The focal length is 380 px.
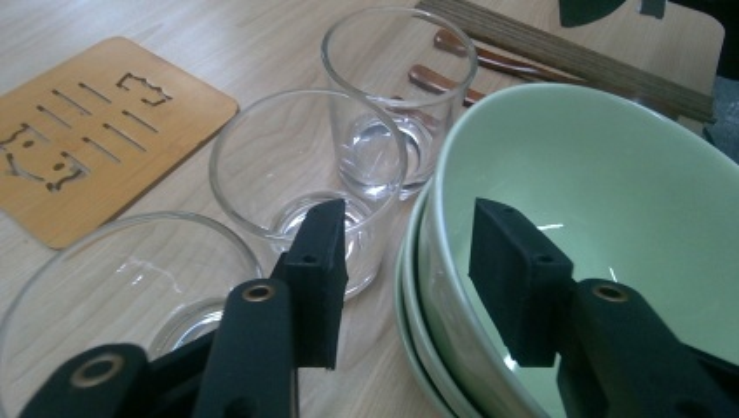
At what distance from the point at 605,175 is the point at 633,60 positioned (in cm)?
23.8

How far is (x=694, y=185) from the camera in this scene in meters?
0.134

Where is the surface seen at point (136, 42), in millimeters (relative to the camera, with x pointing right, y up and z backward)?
(-188, 133, -301)

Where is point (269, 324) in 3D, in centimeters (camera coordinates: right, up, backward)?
(-1.6, -1.9, -6.1)

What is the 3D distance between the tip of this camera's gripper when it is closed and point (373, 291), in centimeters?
9.6

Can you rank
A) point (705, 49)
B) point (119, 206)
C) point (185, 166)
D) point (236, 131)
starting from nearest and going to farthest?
point (236, 131) < point (119, 206) < point (185, 166) < point (705, 49)

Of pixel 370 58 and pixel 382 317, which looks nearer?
pixel 382 317

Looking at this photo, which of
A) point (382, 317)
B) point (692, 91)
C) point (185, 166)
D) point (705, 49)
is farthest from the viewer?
point (705, 49)

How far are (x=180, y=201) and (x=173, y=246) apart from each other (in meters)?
0.081

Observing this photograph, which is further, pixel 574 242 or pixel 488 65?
pixel 488 65

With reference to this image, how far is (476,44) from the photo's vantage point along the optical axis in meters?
0.320

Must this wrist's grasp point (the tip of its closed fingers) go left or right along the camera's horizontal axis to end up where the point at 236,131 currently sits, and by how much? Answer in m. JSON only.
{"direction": "left", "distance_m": 0.063}

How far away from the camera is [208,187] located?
0.232m

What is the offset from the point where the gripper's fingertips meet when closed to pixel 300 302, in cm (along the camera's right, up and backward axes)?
(-2.3, -1.1, 4.0)

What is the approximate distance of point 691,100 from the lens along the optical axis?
287mm

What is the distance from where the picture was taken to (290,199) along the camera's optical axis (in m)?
0.214

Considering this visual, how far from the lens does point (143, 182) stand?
228 mm

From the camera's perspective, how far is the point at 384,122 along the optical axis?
0.512ft

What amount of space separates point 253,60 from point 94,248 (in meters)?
0.217

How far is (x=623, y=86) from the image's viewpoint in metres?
0.290

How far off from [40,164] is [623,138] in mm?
312

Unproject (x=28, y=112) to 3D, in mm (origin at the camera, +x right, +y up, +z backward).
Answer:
(-231, 65, -253)

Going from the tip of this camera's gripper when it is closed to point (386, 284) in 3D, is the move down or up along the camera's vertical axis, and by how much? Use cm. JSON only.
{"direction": "down", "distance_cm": 3.4}

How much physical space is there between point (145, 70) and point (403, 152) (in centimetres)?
23.6

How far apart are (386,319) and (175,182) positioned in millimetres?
153

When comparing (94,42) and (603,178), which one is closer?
(603,178)

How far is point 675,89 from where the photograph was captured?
29.4 centimetres
